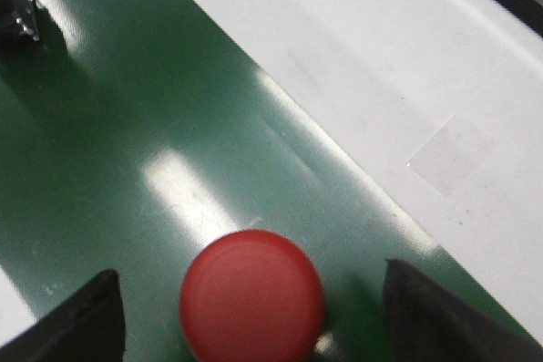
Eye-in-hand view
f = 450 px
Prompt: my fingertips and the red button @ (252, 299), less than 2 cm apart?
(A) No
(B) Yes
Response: (B)

